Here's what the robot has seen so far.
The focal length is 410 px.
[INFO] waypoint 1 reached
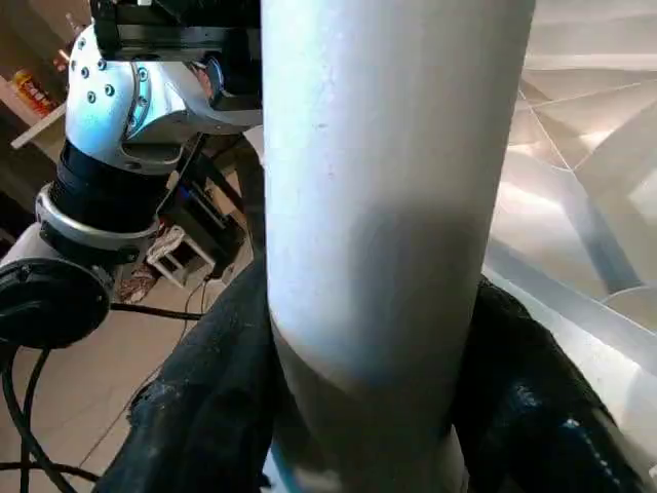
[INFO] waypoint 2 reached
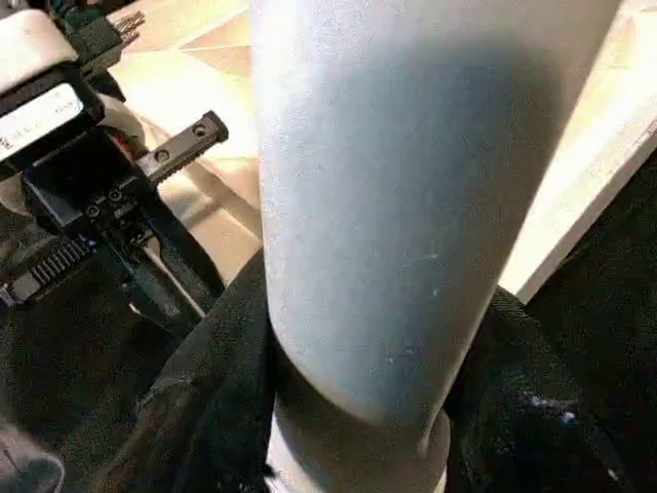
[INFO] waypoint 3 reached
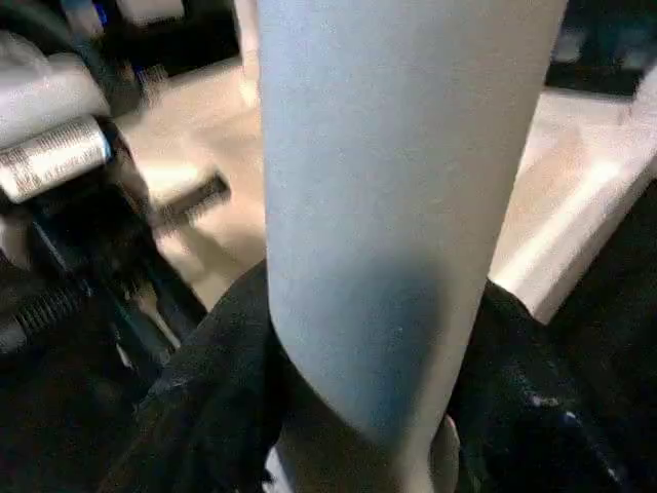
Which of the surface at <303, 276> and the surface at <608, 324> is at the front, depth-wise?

the surface at <303, 276>

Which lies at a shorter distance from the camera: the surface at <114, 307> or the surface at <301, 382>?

the surface at <301, 382>

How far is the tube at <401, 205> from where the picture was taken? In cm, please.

~5.4 cm

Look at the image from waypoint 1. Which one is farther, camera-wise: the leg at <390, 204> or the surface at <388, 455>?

the surface at <388, 455>

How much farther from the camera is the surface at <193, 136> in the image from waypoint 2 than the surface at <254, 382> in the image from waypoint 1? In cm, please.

14.6 cm

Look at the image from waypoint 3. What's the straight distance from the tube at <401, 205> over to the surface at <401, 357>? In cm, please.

~2.7 cm

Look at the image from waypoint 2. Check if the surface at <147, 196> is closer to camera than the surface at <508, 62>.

no

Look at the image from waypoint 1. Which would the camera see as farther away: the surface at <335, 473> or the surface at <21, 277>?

the surface at <21, 277>

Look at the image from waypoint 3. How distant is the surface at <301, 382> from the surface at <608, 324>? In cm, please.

~21.1 cm

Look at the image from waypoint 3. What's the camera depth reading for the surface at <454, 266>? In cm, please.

~6.0 cm

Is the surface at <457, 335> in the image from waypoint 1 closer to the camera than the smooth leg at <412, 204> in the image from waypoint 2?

no

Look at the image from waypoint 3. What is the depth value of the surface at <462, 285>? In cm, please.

~6.4 cm

